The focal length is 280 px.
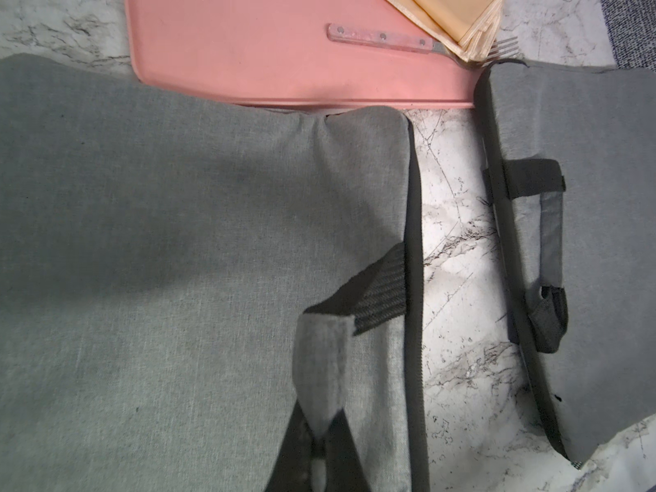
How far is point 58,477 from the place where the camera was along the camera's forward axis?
0.127m

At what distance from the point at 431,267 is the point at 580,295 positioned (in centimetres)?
14.7

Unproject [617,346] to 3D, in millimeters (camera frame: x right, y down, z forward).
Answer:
(291, 95, 299)

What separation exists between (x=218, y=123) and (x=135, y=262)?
0.323ft

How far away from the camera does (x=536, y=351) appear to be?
27.9 cm

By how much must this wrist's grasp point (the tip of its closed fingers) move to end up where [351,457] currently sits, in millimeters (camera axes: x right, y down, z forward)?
(13, -4, -29)

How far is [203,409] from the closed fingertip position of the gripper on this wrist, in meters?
0.088

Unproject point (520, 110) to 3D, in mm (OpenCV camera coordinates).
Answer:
(188, -126, 289)

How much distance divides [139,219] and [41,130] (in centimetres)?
7.4

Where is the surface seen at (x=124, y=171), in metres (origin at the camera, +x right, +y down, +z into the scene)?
(-0.123, -0.042, 0.157)

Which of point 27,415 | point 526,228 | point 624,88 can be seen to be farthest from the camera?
point 624,88

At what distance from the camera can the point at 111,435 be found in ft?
0.439

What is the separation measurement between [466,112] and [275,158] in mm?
233

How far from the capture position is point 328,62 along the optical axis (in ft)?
0.828

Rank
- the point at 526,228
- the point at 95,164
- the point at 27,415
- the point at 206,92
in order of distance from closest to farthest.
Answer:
the point at 27,415, the point at 95,164, the point at 206,92, the point at 526,228

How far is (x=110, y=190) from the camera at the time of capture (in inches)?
6.01

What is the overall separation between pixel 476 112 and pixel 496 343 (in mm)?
222

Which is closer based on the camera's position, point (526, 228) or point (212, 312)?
point (212, 312)

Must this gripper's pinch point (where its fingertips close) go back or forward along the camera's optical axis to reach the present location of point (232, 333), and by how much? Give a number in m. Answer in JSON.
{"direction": "forward", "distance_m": 0.060}

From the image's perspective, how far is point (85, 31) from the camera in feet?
0.585

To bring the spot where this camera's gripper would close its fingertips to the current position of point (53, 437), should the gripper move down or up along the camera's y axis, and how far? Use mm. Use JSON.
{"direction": "down", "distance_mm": 39}

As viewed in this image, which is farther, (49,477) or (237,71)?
(237,71)

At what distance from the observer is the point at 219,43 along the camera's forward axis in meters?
0.219

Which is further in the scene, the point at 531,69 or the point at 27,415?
the point at 531,69

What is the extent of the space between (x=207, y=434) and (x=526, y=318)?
0.956ft

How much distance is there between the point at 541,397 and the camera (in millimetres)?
283

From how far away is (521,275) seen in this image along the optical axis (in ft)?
0.908
